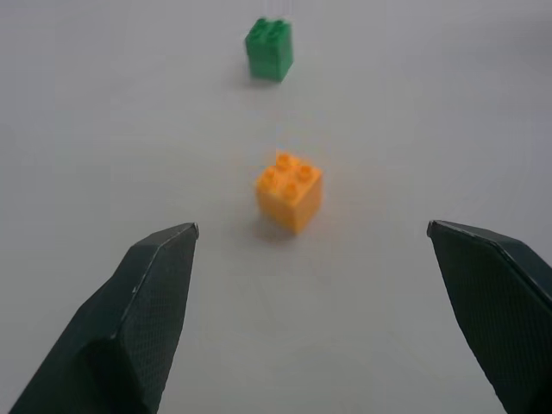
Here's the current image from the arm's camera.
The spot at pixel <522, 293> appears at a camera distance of 6.3 cm.
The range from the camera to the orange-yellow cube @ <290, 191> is 18.8 cm.
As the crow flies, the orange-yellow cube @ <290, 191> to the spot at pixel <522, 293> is 13.3 cm.
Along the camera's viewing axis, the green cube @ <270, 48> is 26.7 cm out.
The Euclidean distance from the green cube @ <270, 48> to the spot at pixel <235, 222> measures 14.4 cm.
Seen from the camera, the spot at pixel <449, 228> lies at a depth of 8.9 cm.
